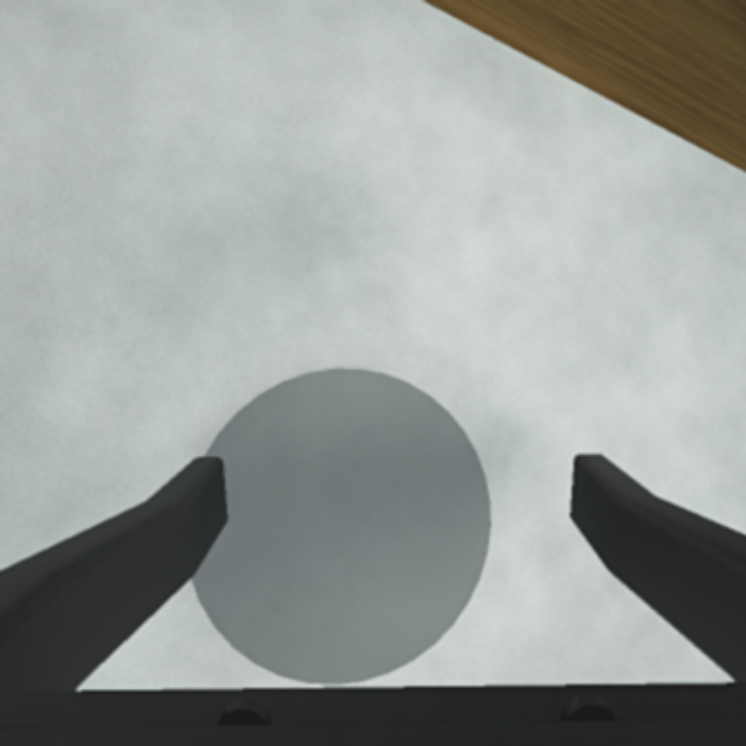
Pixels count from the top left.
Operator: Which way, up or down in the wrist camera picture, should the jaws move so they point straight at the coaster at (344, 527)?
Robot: Down
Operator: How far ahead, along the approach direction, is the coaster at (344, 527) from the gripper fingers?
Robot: 1.3 in
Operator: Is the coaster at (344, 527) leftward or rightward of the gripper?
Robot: Left
